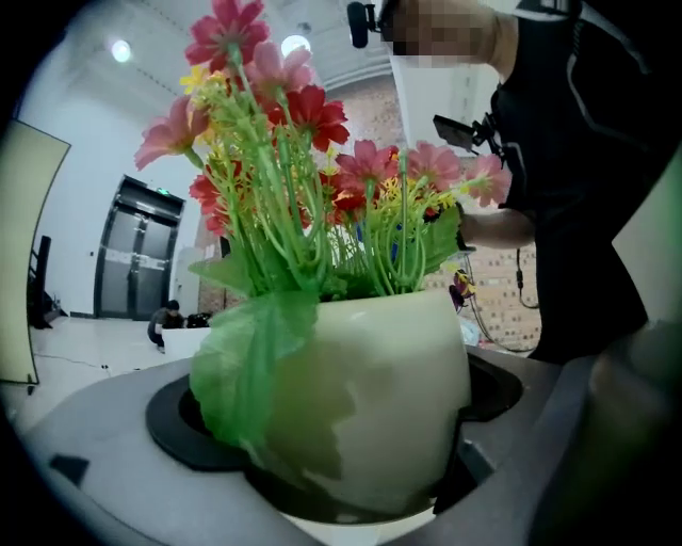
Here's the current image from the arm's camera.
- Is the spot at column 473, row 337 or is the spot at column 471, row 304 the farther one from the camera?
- the spot at column 471, row 304
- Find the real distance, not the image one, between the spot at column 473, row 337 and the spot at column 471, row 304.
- 34 centimetres
